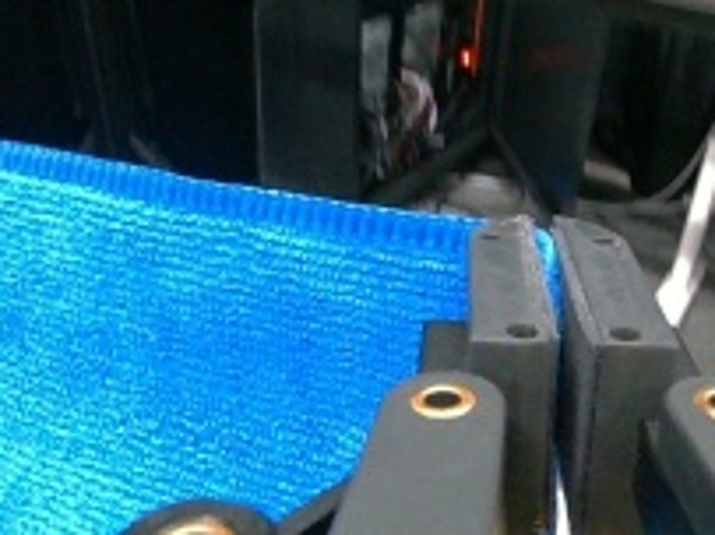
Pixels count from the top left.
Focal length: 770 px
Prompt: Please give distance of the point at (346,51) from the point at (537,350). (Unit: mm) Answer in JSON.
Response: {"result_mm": 1434}

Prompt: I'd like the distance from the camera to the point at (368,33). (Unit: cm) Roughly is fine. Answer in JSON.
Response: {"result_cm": 165}

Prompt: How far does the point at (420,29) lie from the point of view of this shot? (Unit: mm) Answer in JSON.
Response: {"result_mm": 1803}

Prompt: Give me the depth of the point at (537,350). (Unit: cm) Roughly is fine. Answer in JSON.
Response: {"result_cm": 8}

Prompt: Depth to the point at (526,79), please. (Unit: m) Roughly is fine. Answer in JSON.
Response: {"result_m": 1.72}

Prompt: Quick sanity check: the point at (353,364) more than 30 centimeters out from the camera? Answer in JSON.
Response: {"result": false}

